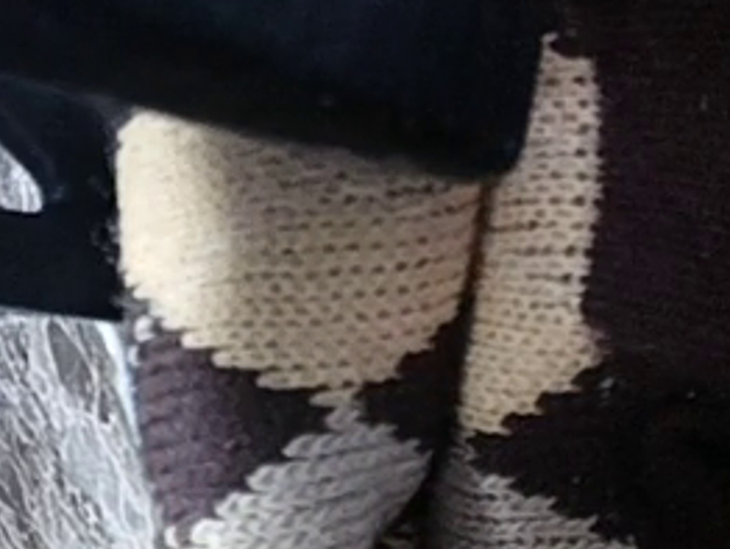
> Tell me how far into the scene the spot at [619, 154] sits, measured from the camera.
around 0.067 metres
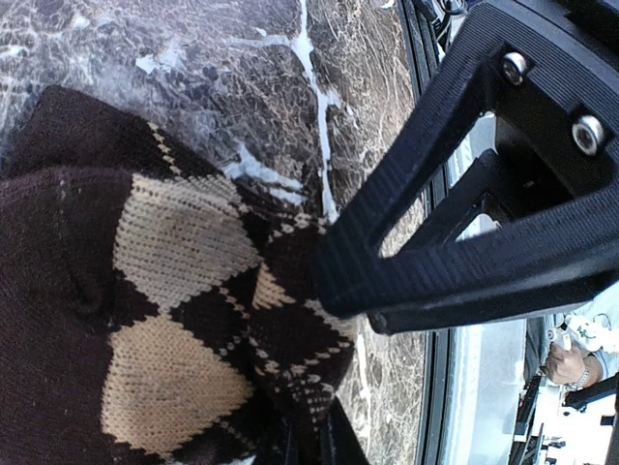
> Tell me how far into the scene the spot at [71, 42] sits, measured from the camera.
around 0.064 metres
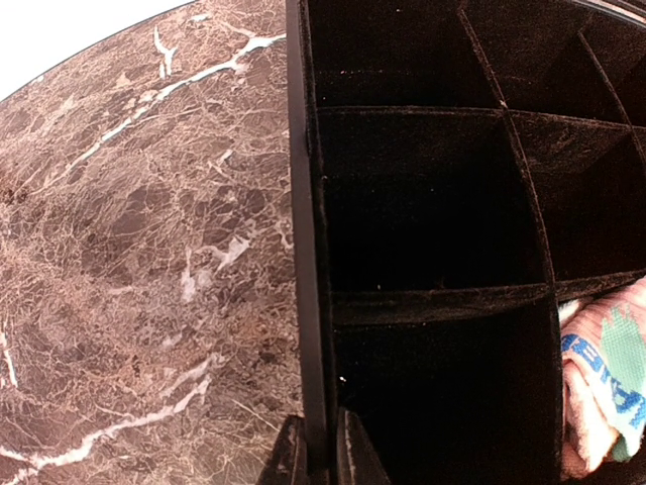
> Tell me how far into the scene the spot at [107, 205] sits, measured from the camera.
around 0.182 metres
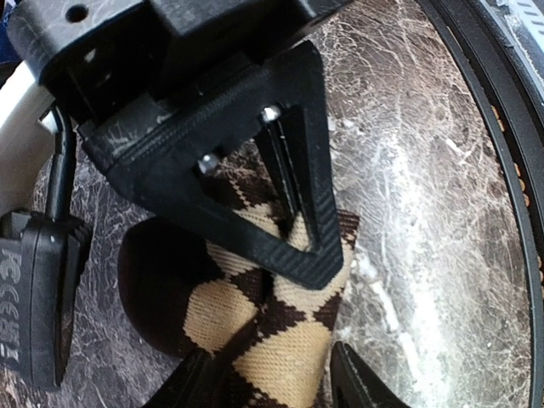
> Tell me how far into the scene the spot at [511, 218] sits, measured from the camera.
around 0.111 metres
